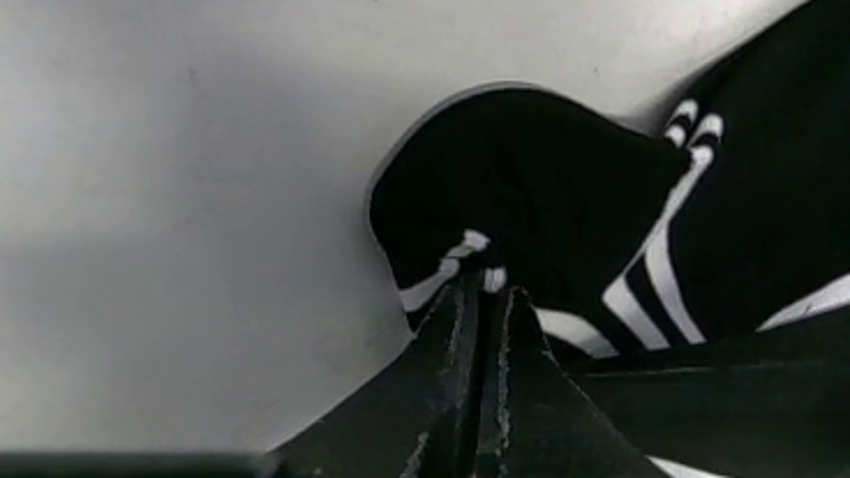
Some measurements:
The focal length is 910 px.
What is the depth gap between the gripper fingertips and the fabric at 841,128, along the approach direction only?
About 5.5 centimeters.

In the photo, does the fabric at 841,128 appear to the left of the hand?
No.

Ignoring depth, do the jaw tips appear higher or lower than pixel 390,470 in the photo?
Higher.

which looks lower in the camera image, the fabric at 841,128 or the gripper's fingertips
The gripper's fingertips.

